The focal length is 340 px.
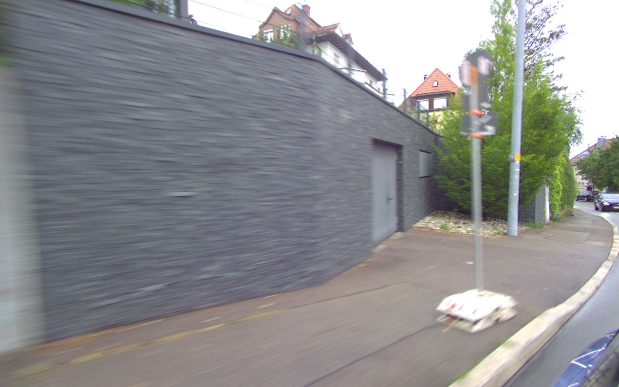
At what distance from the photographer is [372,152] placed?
744 centimetres

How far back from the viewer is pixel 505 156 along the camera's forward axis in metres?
11.9

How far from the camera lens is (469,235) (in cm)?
943

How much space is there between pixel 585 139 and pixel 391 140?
2513 centimetres

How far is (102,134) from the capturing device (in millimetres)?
3034

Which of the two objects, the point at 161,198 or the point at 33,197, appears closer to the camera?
the point at 33,197

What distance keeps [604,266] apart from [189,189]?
7931mm

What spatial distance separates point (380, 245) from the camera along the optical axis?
776 cm

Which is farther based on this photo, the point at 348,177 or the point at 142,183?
the point at 348,177

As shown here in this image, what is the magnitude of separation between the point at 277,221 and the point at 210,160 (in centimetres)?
109

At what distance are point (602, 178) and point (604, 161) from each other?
325 inches

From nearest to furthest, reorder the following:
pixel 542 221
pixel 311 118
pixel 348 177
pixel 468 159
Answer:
pixel 311 118
pixel 348 177
pixel 468 159
pixel 542 221

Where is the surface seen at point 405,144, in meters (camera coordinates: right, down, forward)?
(2.64, -1.28, 9.42)

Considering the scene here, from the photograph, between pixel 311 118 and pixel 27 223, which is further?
pixel 311 118

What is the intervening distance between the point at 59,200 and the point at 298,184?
99.3 inches

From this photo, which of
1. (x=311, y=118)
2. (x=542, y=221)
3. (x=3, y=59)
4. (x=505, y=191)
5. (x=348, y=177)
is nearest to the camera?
(x=3, y=59)

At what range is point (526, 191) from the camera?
1138 centimetres

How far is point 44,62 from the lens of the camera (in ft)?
8.92

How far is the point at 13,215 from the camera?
265 cm

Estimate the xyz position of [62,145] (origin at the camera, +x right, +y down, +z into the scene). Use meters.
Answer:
(-2.06, -0.38, 2.84)

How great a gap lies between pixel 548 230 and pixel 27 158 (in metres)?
14.0

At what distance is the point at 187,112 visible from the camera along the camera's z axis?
346 centimetres

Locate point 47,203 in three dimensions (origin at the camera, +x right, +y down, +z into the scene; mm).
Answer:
(-2134, 79, 2783)
